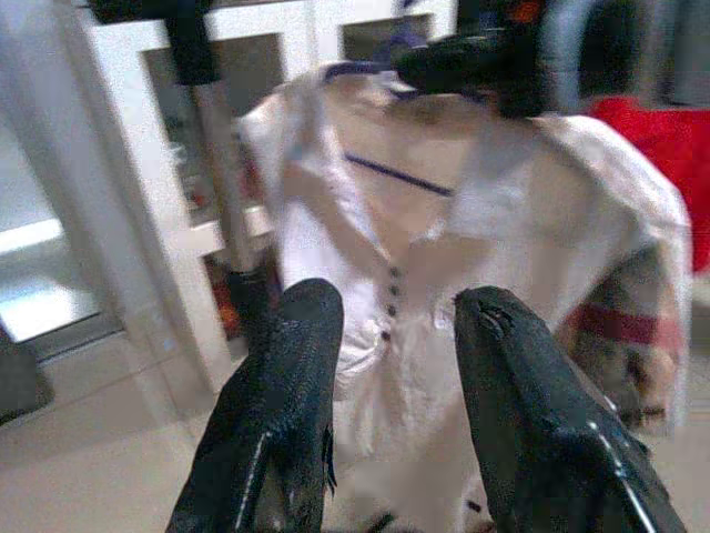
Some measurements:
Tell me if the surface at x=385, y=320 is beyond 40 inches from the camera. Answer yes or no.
no

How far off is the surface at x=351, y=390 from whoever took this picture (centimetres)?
About 46.4 centimetres from the camera.

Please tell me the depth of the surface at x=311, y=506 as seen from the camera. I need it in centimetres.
6.7 centimetres.

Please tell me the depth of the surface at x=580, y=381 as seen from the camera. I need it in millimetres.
Close to 66 millimetres.

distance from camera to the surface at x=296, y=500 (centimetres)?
The surface at x=296, y=500 sits about 6.3 centimetres away.

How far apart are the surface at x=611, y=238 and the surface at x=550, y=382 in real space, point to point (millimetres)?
Around 244 millimetres.

